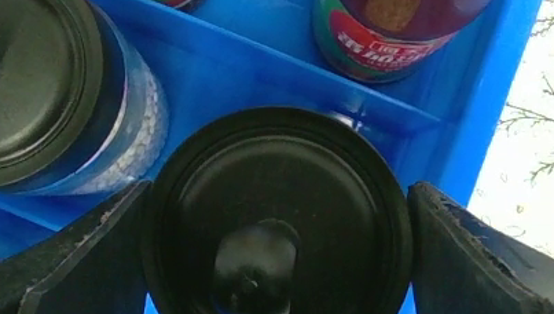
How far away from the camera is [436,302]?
12.0cm

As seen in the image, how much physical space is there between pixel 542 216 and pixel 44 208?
210mm

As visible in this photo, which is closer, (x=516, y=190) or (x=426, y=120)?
(x=426, y=120)

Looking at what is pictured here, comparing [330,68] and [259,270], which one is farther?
[330,68]

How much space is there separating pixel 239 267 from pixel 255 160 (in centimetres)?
3.9

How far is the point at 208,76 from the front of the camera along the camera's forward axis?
10.11 inches

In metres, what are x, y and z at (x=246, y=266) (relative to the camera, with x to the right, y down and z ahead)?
(-0.005, 0.017, 0.097)

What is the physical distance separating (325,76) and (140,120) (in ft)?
0.209

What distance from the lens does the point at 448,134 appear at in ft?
0.614

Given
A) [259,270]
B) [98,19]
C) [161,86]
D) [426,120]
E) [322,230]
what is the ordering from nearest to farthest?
[259,270] → [322,230] → [98,19] → [426,120] → [161,86]

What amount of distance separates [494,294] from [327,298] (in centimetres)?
4.9

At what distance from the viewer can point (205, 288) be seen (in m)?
0.131

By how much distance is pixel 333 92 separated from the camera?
8.58 inches

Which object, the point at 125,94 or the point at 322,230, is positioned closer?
the point at 322,230

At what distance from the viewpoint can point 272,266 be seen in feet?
0.317

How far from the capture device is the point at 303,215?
130 mm

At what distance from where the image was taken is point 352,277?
129mm

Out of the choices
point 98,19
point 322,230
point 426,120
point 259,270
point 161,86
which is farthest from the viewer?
point 161,86

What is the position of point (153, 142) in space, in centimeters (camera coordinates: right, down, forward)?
(-4.7, -0.6, 22.8)

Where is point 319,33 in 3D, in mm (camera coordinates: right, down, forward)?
(17, -48, 229)

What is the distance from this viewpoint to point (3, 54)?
14.5cm

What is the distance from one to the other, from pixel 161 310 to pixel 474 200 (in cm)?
17.3
